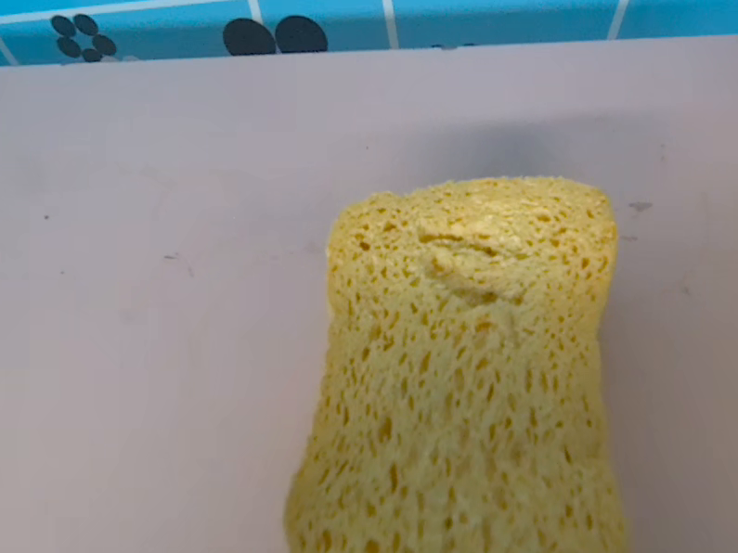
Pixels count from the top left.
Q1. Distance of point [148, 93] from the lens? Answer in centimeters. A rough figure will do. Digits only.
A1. 24

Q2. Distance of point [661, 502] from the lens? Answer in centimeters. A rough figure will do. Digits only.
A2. 13

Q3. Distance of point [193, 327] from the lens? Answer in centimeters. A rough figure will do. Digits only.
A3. 18

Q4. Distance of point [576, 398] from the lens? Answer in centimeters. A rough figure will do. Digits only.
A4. 11

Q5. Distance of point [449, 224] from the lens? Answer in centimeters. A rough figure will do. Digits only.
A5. 14

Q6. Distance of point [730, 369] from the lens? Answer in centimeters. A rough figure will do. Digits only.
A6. 15

